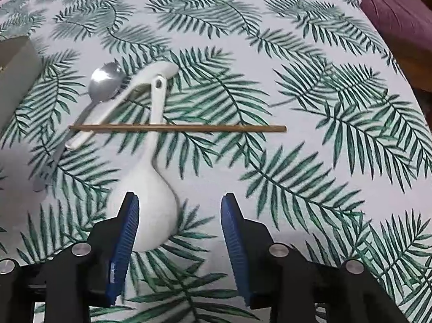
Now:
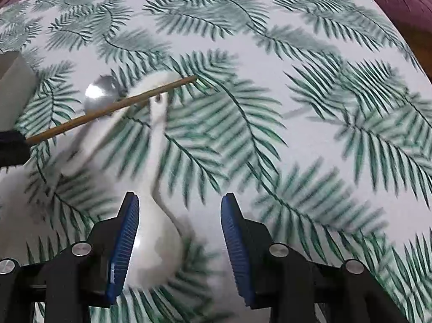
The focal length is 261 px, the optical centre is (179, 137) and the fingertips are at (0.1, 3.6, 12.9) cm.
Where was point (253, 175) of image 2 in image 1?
[242, 153]
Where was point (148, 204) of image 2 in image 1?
[147, 173]
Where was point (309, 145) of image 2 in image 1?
[293, 131]
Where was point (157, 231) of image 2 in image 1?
[154, 200]
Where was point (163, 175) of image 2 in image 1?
[161, 150]
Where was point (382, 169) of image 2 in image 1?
[359, 155]
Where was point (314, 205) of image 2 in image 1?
[296, 182]
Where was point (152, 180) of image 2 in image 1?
[151, 154]
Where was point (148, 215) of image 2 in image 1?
[146, 185]
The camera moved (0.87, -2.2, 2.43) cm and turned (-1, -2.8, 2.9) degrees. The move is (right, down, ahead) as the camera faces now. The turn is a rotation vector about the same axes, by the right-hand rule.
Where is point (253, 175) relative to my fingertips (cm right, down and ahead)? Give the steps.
In image 1: (242, 153)
Lens distortion: small
With the camera's turn undone = (242, 153) rotated by (1, 2.8, -2.9) degrees = (256, 145)
Parallax in y = 145 - 175 = -30 px
Pixels from centre = 145 - 137 = 8 px
Depth = (focal length · move down - pixels from centre · move ahead) / parallax = (261 · (-2.2) - 8 · 2.43) / (-30) = (-574.2 - 19.44) / (-30) = -593.64 / (-30) = 19.8 cm
Right of the camera ≈ 5.8 cm
Down from the camera ≈ 3.0 cm
From the fingertips = (right, down, depth) - fingertips = (5.8, 3.0, 19.8) - (0.1, 3.6, 12.9) = (5.7, -0.6, 6.9) cm
Would the fingertips close on that exact spot? no
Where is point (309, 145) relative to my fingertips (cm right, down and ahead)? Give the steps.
In image 1: (293, 131)
Lens distortion: too large to triangulate
Estimated depth ≈ 19.7 cm
Right of the camera ≈ 10.8 cm
Down from the camera ≈ 0.7 cm
From the fingertips = (right, down, depth) - fingertips = (10.8, 0.7, 19.7) - (0.1, 3.6, 12.9) = (10.7, -2.9, 6.8) cm
Would the fingertips close on that exact spot? no
